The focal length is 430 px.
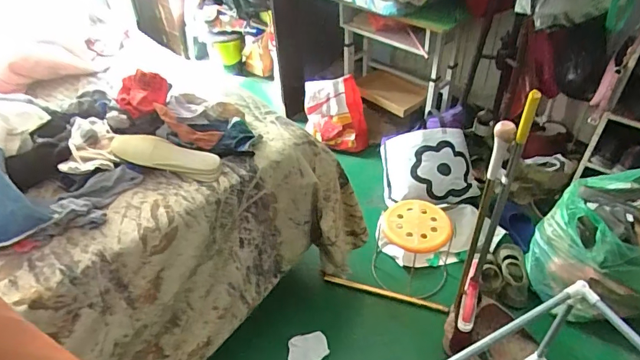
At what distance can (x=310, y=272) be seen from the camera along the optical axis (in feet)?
5.376

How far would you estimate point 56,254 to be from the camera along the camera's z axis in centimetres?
86.8

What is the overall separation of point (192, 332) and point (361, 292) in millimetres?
660

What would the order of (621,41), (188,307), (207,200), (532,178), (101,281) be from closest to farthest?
(101,281)
(207,200)
(188,307)
(621,41)
(532,178)

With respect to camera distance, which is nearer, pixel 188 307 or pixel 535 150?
pixel 188 307

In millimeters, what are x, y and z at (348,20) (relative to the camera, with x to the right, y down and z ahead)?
(140, -766, 2080)

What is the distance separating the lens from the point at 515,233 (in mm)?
1658

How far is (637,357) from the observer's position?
1377mm

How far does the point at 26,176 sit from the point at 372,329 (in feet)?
3.620

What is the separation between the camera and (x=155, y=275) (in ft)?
3.185

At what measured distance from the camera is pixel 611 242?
3.816 ft

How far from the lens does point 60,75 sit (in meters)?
1.386

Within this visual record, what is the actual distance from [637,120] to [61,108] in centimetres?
182.9

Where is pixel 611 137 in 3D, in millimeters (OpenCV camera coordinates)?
(1103, -159, 1580)

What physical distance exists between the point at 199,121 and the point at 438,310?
1019 millimetres

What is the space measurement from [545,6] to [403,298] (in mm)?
1080

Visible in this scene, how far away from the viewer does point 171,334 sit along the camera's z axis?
3.672ft

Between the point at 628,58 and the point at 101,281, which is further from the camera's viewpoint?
the point at 628,58

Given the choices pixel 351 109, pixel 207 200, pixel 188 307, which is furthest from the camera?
pixel 351 109

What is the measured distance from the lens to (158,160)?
1025 mm

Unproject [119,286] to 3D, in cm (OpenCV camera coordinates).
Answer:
(-41.4, 22.1, 92.4)

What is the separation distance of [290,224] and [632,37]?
4.389 feet

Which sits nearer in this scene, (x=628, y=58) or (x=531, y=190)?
(x=628, y=58)
